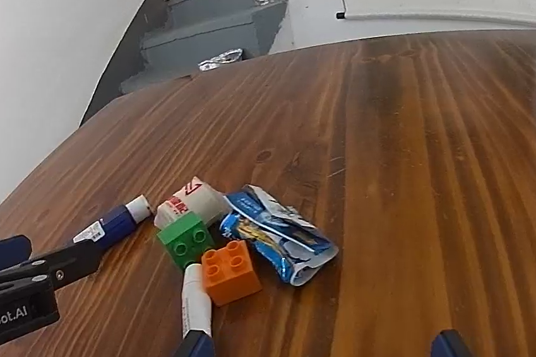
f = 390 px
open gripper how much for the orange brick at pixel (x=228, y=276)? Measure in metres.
approx. 0.032 m

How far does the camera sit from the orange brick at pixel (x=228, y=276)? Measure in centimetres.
approx. 22.9 cm

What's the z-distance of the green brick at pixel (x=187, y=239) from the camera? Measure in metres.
approx. 0.255 m

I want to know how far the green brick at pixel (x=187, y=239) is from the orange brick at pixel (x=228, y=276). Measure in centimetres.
approx. 4.9 cm

